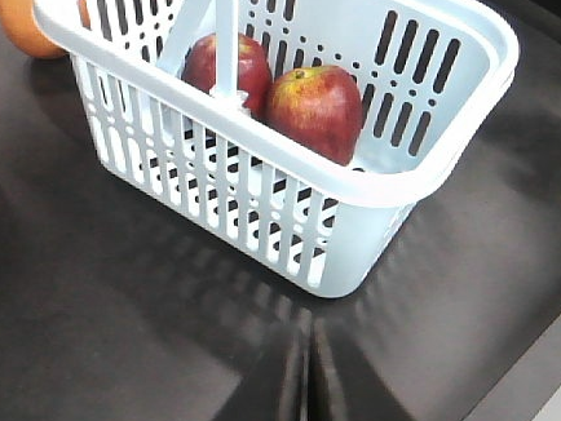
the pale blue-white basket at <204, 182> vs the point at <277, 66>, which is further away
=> point at <277, 66>
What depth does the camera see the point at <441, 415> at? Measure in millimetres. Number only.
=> 393
